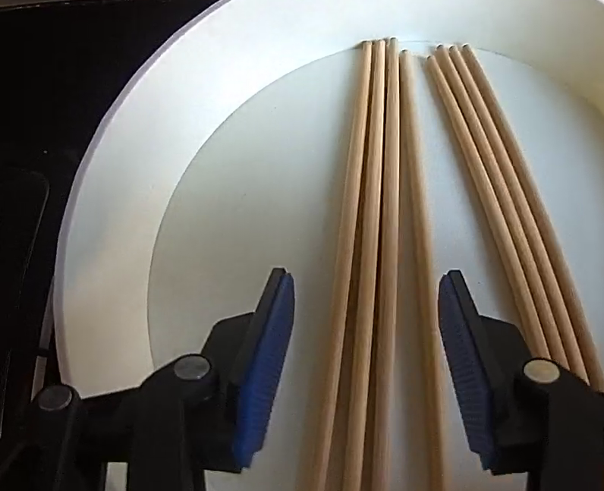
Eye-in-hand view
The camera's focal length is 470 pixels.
depth of the spot at column 155, row 397:
8 centimeters
camera range to the spot at column 225, row 228:
20 centimeters
the spot at column 202, row 250 distance from viewpoint:
20 centimeters
the spot at column 344, row 338 camera range:
18 centimeters
